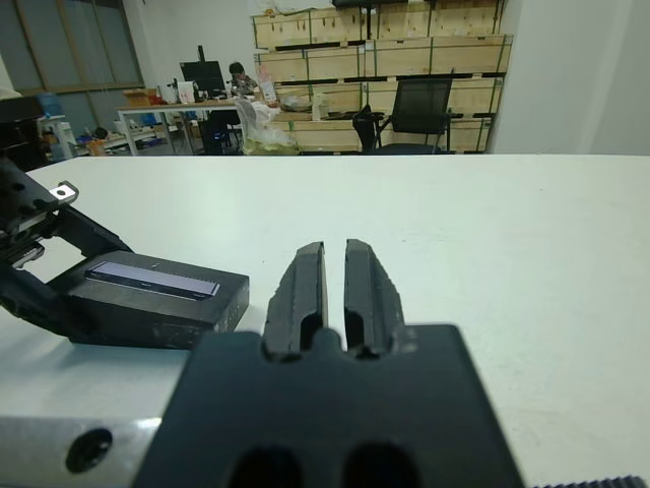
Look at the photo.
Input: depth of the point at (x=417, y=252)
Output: 0.3 meters
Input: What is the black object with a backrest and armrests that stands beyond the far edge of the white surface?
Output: An office chair
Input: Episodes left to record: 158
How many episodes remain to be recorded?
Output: There are 158 episodes left to record.
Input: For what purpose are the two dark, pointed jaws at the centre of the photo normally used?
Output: Gripping and holding objects
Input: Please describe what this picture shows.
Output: The picture shows a dark two-fingered gripper above a white surface, with another dark mechanical device at the left and a room containing stacked wooden crates, desks and a seated person in the background.
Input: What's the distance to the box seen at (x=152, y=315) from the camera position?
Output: 0.2 meters
